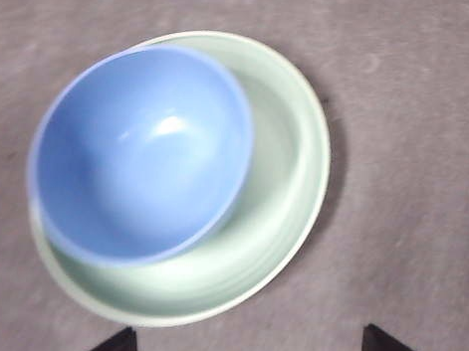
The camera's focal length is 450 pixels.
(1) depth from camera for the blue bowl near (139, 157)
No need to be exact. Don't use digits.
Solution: Thirty-three centimetres.
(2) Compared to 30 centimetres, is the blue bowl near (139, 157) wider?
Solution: No.
